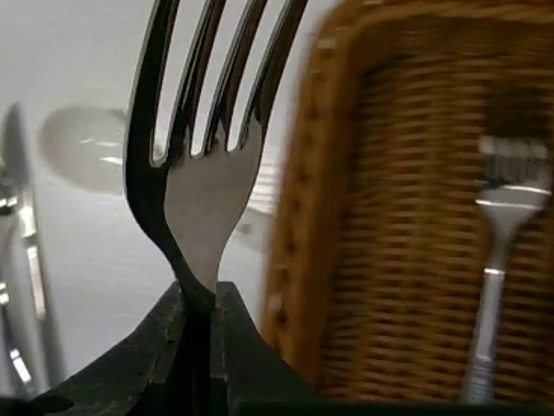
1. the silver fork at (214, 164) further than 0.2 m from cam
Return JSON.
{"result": false}
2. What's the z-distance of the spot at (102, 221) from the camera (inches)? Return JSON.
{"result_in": 12.4}
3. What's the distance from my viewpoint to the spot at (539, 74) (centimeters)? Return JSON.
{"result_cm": 26.6}
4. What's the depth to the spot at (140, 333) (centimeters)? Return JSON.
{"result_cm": 10.4}
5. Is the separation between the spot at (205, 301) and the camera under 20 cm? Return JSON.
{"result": true}
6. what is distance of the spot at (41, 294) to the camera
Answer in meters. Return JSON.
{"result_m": 0.321}
